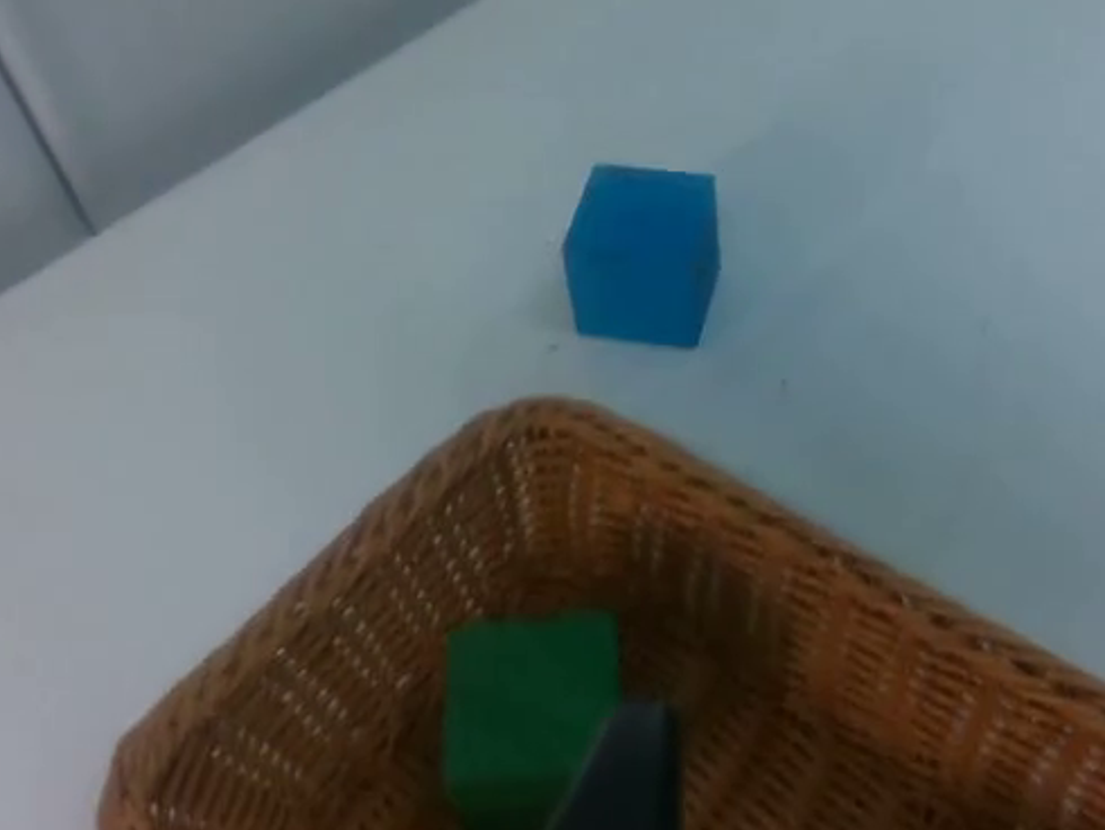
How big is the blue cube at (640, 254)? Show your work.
True size ≈ 6.7 cm
Opposite edges: (632, 341), (649, 170)
Size in pixels = √((649 − 632)² + (341 − 170)²) = 172 px
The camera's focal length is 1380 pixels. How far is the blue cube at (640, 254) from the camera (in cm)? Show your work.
Distance from the camera = focal length × true size / size in pixels = 1380 × 6.7 / 172 = 53.8 cm
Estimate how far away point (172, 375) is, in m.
0.564
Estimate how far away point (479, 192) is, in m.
0.624
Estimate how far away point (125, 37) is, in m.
0.620
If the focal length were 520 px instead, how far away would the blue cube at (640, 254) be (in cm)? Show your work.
Distance from the camera = focal length × true size / size in pixels = 520 × 6.7 / 172 = 20.3 cm
